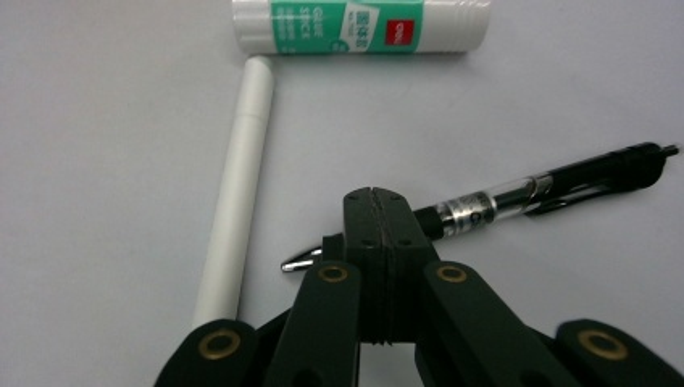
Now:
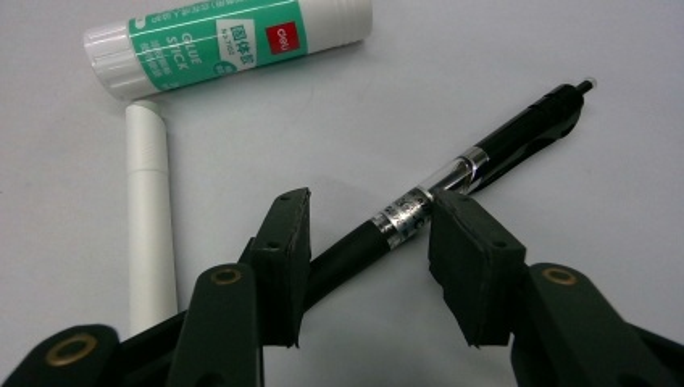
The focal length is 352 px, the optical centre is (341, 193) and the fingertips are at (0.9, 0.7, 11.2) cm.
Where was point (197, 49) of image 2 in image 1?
[323, 23]
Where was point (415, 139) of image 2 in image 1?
[492, 152]
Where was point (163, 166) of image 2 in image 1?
[265, 117]
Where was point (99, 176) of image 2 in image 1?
[208, 112]
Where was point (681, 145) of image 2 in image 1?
out of view
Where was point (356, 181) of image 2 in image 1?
[428, 176]
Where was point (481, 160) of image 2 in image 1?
[545, 186]
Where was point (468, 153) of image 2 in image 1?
[538, 177]
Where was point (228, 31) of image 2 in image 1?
[354, 14]
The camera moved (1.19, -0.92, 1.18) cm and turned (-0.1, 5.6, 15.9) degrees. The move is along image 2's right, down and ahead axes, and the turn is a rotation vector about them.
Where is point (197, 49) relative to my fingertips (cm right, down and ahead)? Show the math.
In image 1: (323, 23)
Lens distortion: small
With the camera's turn undone = (323, 23) rotated by (0.1, -5.6, -15.9) degrees = (242, 36)
Parallax in x = 242 - 197 = 45 px
Pixels from centre = 242 - 341 = -99 px
Depth = (focal length * move right - pixels from centre * move ahead) / parallax = (352 * 1.19 - (-99) * 1.18) / 45 = (418.88 - (-116.82)) / 45 = 535.7 / 45 = 11.9 cm
Right of the camera = (x - centre x) * depth / focal length = (197 - 341) * 11.9 / 352 = -4.9 cm
Down from the camera = (y - centre y) * depth / focal length = (49 - 193) * 11.9 / 352 = -4.9 cm
Offset = (right, down, depth) - fingertips = (-4.9, -4.9, 11.9) - (0.9, 0.7, 11.2) = (-5.8, -5.6, 0.7) cm
Would closing now pinch that exact spot? no
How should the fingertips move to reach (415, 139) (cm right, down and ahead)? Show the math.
In image 1: (492, 152)
Lens distortion: small
With the camera's turn undone = (492, 152) rotated by (0.1, -5.6, -15.9) degrees = (437, 119)
Parallax in x = 437 - 415 = 22 px
Pixels from centre = 437 - 341 = 96 px
Depth = (focal length * move right - pixels from centre * move ahead) / parallax = (352 * 1.19 - 96 * 1.18) / 22 = (418.88 - 113.28) / 22 = 305.6 / 22 = 13.9 cm
Right of the camera = (x - centre x) * depth / focal length = (415 - 341) * 13.9 / 352 = 2.9 cm
Down from the camera = (y - centre y) * depth / focal length = (139 - 193) * 13.9 / 352 = -2.1 cm
Offset = (right, down, depth) - fingertips = (2.9, -2.1, 13.9) - (0.9, 0.7, 11.2) = (2.0, -2.8, 2.7) cm
Would closing now pinch that exact spot? no
